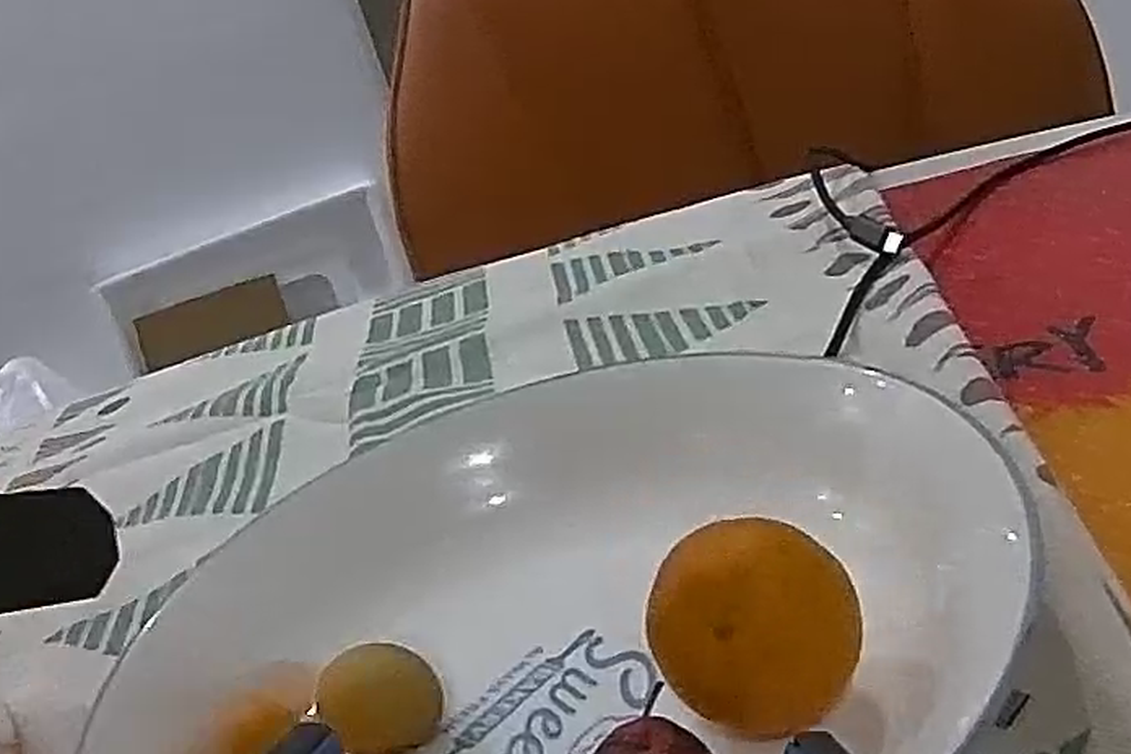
Tapping the yellow-green fruit near [381, 697] on its left side as the camera sees it: will that move the yellow-green fruit near [381, 697] away from the orange near [751, 610]? Answer: no
In an unaltered print of this photo, which half, left or right, should you tell a friend to check for the yellow-green fruit near [381, 697]? Answer: left
Which vertical edge of the picture, left or right, is nearest to the orange near [751, 610]? Answer: right
